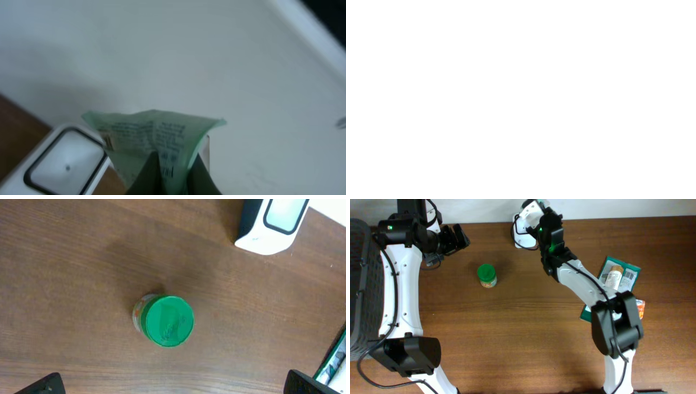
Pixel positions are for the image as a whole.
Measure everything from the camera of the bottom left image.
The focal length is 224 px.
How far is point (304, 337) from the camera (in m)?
0.497
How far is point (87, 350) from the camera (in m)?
0.324
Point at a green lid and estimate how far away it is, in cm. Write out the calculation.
Pixel: (169, 321)
Endpoints: (141, 321), (193, 321)
Size in the image = 193 - 141 = 52 px
Actual size ~ 6.8 cm
Depth = focal length * actual size / size in the image = 224 * 6.8 / 52 = 29.3 cm
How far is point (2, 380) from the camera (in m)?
0.286
